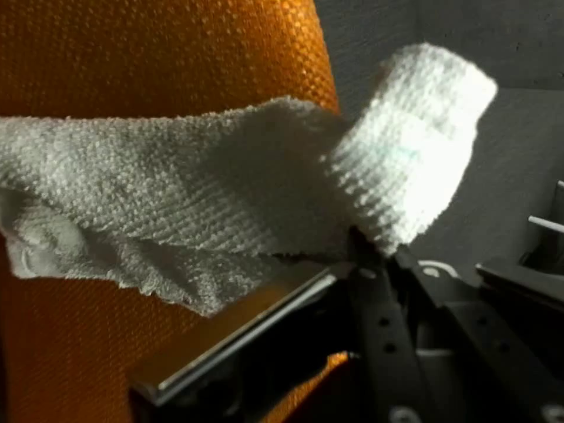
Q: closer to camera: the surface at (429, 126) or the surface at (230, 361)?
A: the surface at (230, 361)
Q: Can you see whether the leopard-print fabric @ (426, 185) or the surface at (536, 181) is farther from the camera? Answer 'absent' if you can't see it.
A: absent
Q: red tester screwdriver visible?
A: no
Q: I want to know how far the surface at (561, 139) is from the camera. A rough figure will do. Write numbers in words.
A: two hundred fifty-eight centimetres
